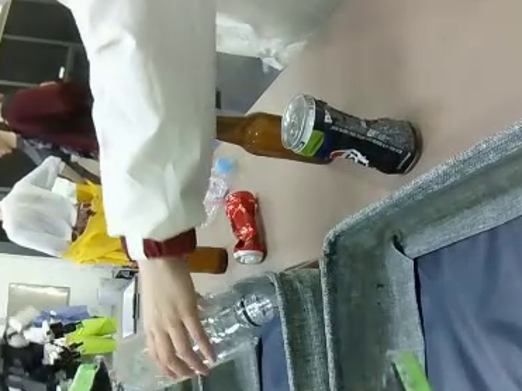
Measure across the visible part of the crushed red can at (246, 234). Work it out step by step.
True span ~ 12.4 cm
Edges: (239, 192), (252, 264)
Span in pixels = sqrt((252 - 239)**2 + (264 - 192)**2) = 73 px
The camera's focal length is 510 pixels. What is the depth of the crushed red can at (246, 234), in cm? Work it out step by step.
Depth = focal length * true span / span in pixels = 510 * 12.4 / 73 = 86.6 cm
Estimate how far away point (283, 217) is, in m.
0.772
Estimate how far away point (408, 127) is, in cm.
48.2
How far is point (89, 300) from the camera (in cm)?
581.6
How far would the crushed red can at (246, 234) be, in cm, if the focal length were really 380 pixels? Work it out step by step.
Depth = focal length * true span / span in pixels = 380 * 12.4 / 73 = 64.5 cm
